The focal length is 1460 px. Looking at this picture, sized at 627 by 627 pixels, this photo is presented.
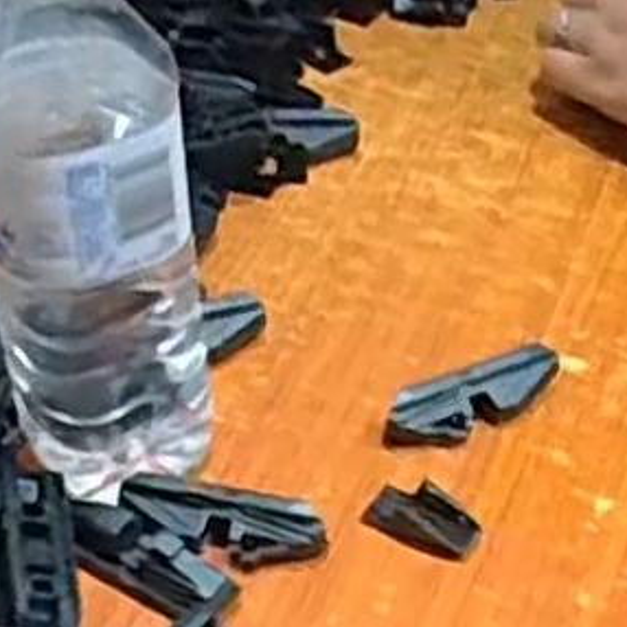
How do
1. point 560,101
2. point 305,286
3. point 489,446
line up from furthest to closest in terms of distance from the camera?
point 560,101, point 305,286, point 489,446

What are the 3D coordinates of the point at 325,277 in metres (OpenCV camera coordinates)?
(0.005, -0.015, 0.630)

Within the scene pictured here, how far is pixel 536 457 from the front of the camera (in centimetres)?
54.2

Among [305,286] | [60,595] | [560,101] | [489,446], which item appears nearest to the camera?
[60,595]

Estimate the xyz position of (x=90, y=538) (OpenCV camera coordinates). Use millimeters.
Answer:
(-76, 77, 502)

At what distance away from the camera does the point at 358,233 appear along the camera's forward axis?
2.146ft

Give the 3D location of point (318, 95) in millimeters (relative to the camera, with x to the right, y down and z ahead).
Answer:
(3, -107, 733)

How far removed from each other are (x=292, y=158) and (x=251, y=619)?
263mm

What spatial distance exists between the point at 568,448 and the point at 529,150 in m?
0.205

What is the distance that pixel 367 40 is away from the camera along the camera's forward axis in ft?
2.553

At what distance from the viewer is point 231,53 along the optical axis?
722 mm

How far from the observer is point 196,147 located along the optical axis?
25.82 inches

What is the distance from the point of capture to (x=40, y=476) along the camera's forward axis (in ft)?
1.719

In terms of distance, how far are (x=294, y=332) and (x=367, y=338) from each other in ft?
0.098

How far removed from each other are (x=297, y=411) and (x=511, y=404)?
0.274ft

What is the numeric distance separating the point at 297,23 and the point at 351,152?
100 millimetres

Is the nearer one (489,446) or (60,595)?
(60,595)

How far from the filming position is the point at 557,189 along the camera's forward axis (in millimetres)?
676

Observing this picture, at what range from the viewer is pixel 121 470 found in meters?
0.527

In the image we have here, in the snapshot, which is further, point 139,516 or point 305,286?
point 305,286

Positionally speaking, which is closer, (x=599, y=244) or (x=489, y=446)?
(x=489, y=446)

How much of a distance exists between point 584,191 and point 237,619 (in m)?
0.291

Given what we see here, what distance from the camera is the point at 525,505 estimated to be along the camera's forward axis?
0.524m
